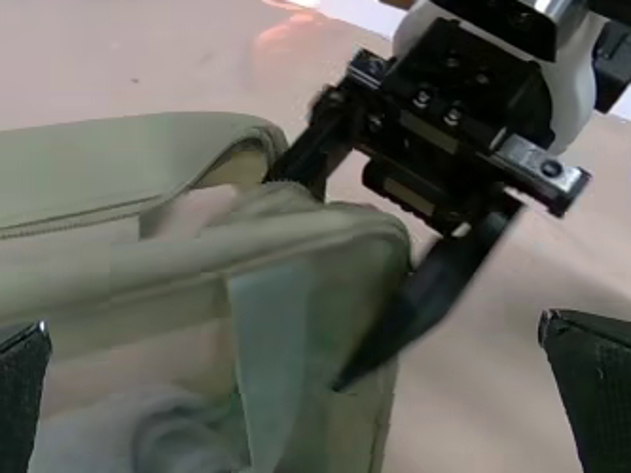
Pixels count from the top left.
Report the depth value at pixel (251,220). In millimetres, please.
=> 188 mm
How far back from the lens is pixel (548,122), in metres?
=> 0.245 m
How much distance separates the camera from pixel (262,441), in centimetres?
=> 20.9 cm
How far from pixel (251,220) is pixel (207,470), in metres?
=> 0.081 m
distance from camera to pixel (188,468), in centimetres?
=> 21.8 cm
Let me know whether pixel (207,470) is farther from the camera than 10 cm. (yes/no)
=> yes
